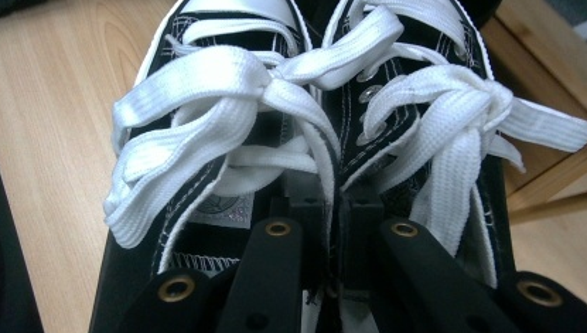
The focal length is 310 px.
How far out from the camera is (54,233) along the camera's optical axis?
240 millimetres

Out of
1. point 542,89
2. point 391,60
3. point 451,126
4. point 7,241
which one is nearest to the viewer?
point 451,126

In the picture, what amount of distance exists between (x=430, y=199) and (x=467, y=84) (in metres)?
0.034

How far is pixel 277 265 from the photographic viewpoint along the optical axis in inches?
2.40

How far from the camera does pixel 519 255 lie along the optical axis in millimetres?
267

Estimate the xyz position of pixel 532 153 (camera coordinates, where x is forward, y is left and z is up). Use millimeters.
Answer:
(296, -232, 12)

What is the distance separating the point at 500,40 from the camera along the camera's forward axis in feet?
1.128

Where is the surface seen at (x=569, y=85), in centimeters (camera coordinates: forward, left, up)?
(33.0, -29.6, 8.7)

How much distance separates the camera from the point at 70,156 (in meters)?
0.261

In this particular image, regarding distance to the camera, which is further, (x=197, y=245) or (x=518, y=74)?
(x=518, y=74)

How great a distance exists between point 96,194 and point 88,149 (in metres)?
0.043

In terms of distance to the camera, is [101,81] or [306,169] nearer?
[306,169]

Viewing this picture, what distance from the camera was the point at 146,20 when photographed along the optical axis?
1.040ft

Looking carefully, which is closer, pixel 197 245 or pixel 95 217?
pixel 197 245

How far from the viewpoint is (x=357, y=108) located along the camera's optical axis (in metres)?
0.107

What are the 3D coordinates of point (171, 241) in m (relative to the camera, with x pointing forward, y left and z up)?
(0.096, 0.038, -0.024)

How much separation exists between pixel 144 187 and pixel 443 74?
0.296ft

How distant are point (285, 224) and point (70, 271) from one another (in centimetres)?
23.9

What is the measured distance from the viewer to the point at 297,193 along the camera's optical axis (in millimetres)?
88

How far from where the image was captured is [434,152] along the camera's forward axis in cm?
8.5

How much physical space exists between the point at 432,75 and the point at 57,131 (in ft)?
1.006

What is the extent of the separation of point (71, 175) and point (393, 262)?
284 mm

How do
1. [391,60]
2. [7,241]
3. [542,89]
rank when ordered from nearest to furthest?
[391,60] < [7,241] < [542,89]
